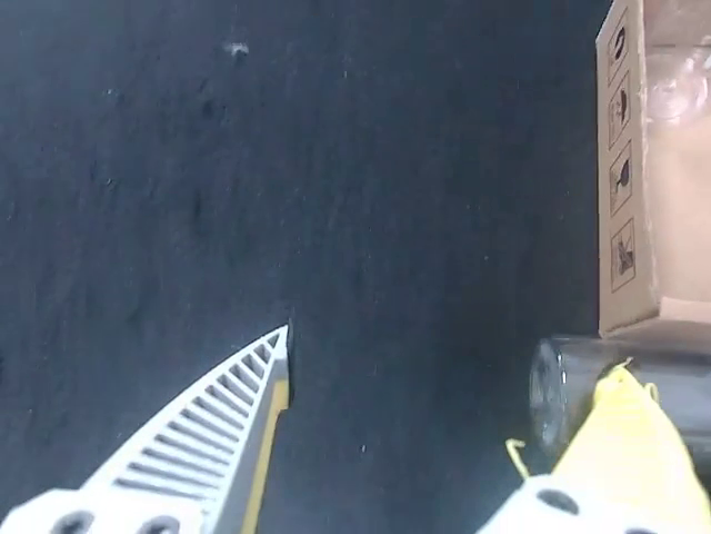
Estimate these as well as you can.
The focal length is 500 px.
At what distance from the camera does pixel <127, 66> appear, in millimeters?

280 mm

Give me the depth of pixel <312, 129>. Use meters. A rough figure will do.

0.25 m

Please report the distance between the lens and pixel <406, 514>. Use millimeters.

198 mm

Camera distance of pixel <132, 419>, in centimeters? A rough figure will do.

22 cm

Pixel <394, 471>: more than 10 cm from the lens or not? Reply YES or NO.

YES

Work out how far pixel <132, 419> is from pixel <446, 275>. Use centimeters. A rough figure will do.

15 cm

